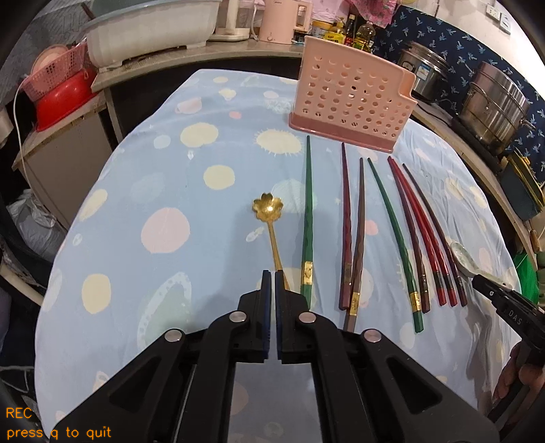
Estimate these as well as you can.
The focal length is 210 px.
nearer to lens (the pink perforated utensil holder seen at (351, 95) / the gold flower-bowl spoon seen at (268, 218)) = The gold flower-bowl spoon.
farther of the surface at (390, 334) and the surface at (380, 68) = The surface at (380, 68).
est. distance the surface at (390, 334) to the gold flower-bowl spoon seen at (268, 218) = 15.5cm.
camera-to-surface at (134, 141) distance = 23.3cm.
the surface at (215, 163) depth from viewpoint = 22.7cm.
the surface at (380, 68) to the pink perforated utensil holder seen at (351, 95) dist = 6.4cm.
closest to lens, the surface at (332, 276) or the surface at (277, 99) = The surface at (332, 276).
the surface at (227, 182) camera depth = 21.4cm.
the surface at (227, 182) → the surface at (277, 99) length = 24.2cm.
